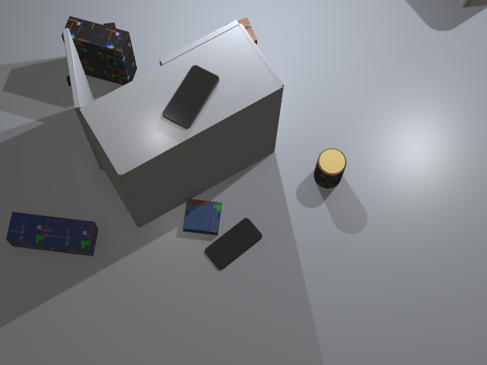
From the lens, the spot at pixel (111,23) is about 2.31 meters away.
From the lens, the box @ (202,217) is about 2.13 meters away.
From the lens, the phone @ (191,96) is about 1.83 meters away.
